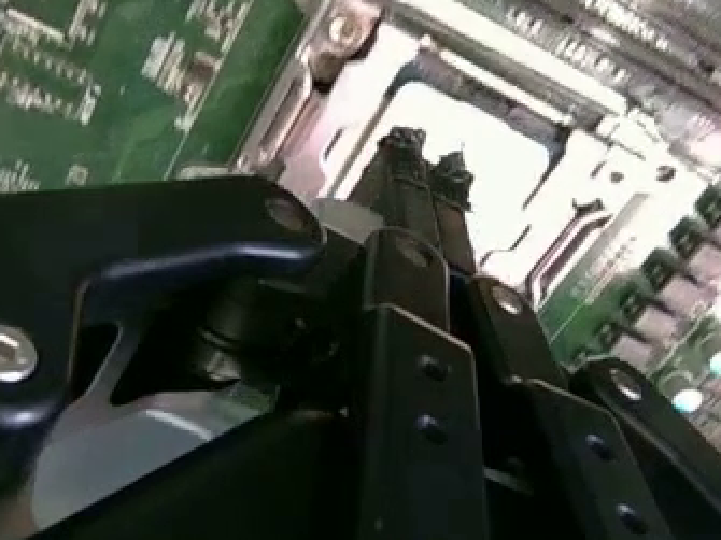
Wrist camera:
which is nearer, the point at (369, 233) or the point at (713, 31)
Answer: point at (369, 233)
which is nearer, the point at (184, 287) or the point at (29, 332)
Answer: point at (29, 332)
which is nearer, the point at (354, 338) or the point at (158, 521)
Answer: point at (158, 521)
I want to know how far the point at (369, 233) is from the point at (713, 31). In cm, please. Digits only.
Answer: 9.7
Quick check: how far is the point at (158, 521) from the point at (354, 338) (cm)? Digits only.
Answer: 3.7
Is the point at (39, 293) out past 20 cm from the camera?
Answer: no
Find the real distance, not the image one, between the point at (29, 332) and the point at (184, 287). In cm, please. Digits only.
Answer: 2.6
